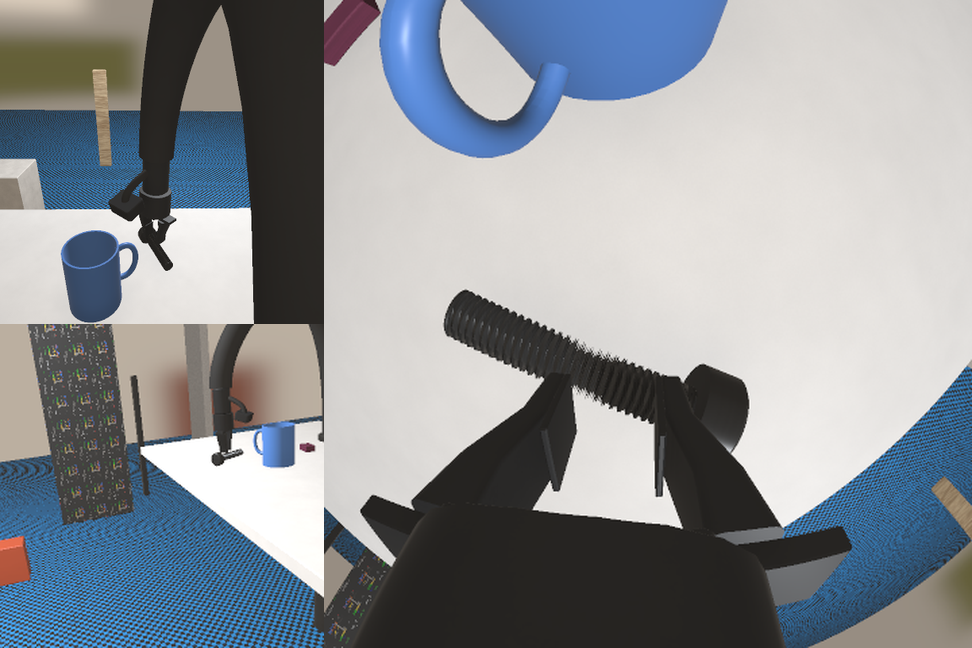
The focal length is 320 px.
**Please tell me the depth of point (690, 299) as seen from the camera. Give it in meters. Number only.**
0.127

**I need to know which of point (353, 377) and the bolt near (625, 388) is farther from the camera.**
point (353, 377)

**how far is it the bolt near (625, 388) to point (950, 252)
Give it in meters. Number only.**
0.184

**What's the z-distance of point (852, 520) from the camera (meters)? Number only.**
1.222

